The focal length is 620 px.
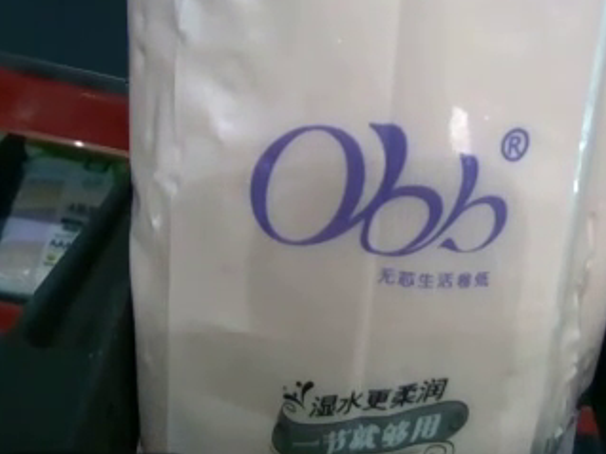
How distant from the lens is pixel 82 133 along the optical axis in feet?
1.244

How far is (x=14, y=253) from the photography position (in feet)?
2.335

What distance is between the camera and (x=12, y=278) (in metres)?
0.697

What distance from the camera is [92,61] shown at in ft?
1.223

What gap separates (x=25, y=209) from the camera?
75.1 cm

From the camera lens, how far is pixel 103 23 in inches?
15.33

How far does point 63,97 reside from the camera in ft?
1.197

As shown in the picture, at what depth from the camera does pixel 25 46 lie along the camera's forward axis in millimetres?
367
